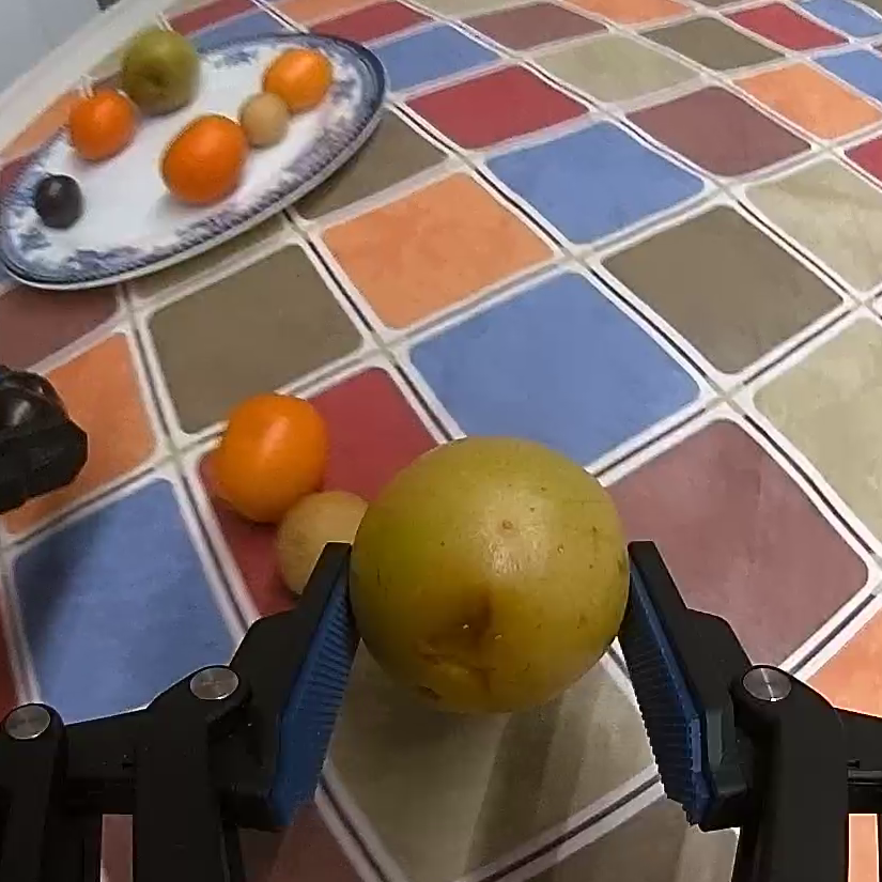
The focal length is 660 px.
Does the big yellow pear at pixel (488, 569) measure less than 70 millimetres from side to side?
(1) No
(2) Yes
(2) Yes
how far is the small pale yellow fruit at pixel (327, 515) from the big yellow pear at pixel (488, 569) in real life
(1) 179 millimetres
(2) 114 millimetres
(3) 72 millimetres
(3) 72 millimetres
